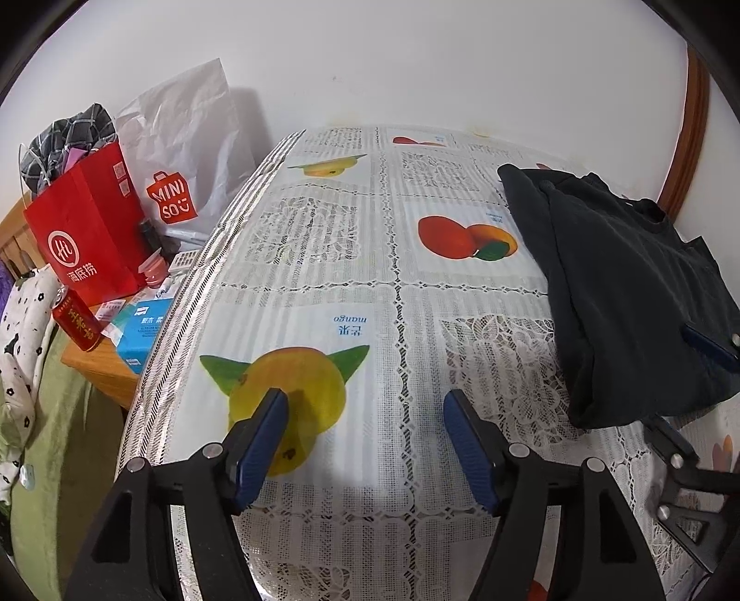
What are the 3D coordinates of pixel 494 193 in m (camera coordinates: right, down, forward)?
(0.140, -0.138, 0.268)

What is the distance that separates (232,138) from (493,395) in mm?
495

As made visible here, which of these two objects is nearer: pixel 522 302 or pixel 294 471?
pixel 294 471

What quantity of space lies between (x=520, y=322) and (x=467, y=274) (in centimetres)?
4.8

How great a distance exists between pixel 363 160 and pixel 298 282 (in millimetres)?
205

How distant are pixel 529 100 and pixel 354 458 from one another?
0.60 meters

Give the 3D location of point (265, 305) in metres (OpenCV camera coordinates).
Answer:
(-0.059, -0.008, 0.157)

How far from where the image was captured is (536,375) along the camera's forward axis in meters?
0.13

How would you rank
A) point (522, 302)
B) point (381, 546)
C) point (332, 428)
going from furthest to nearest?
point (522, 302) > point (332, 428) > point (381, 546)

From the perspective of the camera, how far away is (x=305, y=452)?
10.8 centimetres

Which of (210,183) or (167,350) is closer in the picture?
(167,350)

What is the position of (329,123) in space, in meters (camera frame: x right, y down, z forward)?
(-0.065, -0.342, 0.410)

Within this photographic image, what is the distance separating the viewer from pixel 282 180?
259 millimetres

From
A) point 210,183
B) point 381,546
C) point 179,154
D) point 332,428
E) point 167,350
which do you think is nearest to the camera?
point 381,546

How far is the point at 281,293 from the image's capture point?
16.3 cm

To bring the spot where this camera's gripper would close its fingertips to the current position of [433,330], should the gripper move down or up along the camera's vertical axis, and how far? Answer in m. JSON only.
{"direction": "up", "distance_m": 0.029}

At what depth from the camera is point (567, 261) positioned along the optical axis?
166 millimetres

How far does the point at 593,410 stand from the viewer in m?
0.10

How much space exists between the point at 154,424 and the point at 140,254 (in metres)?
0.44

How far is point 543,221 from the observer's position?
0.20 m

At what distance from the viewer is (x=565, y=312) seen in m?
0.15

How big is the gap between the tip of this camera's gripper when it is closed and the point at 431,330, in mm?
49

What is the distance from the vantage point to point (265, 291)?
164mm

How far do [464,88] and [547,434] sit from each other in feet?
1.70

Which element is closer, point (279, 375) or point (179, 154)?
point (279, 375)

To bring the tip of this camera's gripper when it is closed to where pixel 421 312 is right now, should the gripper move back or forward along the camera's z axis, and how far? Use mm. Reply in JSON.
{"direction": "forward", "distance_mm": 27}

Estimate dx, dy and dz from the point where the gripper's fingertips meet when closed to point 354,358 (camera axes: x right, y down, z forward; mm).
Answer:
(-6, -16, 7)
